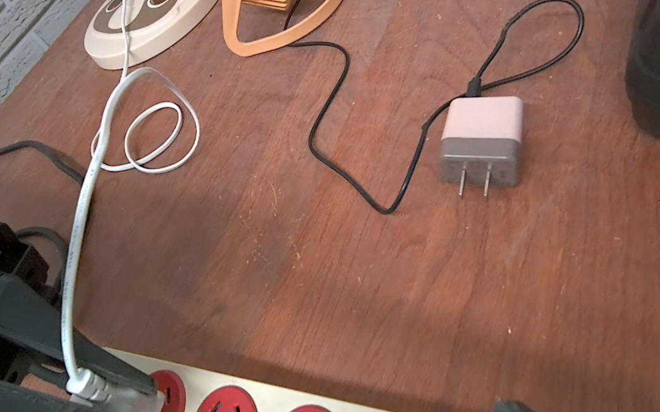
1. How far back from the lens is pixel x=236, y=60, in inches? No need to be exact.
Depth: 16 inches.
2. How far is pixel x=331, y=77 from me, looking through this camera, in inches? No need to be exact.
About 14 inches.
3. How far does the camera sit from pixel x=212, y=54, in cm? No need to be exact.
It's about 43 centimetres away.
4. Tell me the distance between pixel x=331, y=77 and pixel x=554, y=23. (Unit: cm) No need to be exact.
They're about 16 centimetres apart.
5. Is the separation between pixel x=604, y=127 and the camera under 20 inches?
Yes.
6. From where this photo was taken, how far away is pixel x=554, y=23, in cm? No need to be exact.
Maybe 29 centimetres.
